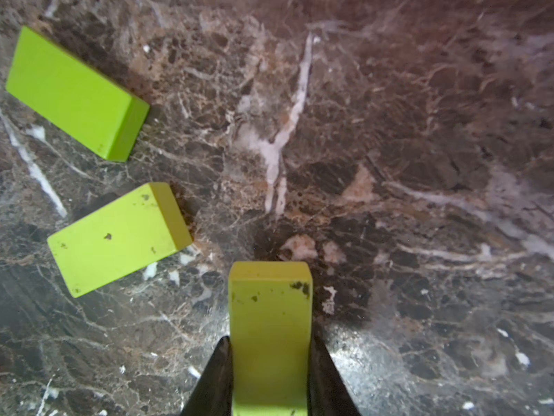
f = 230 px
i need the depth for the lime green block located at (81, 101)
Round it.
About 0.10m.
Tell me how wide the lime green block located at (81, 101) is. Round it.
About 0.03m.
